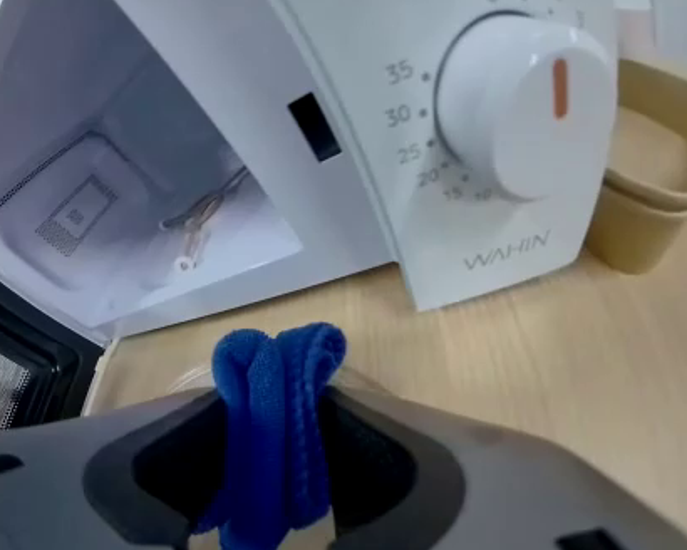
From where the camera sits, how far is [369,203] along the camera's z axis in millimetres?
111

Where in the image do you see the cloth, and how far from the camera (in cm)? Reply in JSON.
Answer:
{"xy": [277, 398], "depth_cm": 8.7}

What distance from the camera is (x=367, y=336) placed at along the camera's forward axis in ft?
0.47

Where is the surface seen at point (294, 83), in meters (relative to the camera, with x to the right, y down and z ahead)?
(-0.013, -0.063, 0.070)

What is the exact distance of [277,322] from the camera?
0.555 ft

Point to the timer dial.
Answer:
[523,98]

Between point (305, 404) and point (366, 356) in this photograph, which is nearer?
point (305, 404)

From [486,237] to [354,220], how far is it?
56mm

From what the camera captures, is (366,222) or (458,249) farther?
(366,222)

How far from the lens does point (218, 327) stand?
0.19 meters

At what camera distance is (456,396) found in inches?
4.27

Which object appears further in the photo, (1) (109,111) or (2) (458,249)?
(1) (109,111)

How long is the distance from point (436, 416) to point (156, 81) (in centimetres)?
43.6

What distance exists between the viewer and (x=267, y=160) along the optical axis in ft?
0.30

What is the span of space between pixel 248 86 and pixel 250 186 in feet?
0.59

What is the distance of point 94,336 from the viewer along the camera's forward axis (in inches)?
7.81

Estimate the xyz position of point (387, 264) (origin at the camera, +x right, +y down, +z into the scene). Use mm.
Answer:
(28, -7, 165)

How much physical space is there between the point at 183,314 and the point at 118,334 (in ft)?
0.41

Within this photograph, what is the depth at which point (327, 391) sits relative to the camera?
9.8 centimetres
